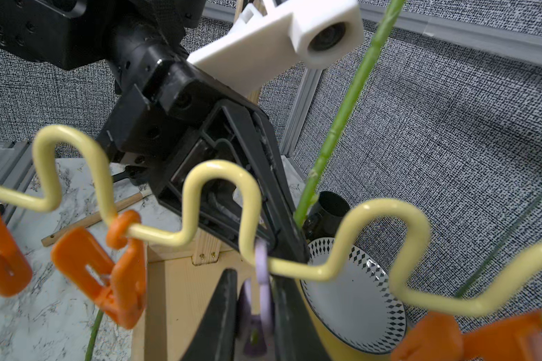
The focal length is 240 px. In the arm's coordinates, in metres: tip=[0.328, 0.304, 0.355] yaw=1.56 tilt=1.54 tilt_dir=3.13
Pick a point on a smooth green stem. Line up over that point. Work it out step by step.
Smooth green stem: pixel (93, 338)
Where the gripper would land: (255, 284)
Offset right in the picture ~ -0.155 m
Offset up in the picture ~ 0.113 m, after correcting for the viewing angle (in raw pixels, the point is below the landing spot)
Picture right, in the arm's axes = (cos(yaw), sin(yaw)) = (cos(1.56), sin(1.56)) = (0.011, 1.000)
Picture up, in the arm's axes = (-sin(yaw), cos(yaw)) = (-1.000, 0.011)
Move = offset right * picture right + offset up * picture up = -0.155 * (0.011, 1.000) + 0.113 * (-1.000, 0.011) = (-0.115, -0.154) m
New position = tip + move = (0.328, 0.304) + (-0.115, -0.154) = (0.213, 0.150) m
Distance to move = sqrt((-0.115)**2 + (-0.154)**2) = 0.192 m
Already lined up (within 0.02 m)? 0.192 >= 0.02, so no
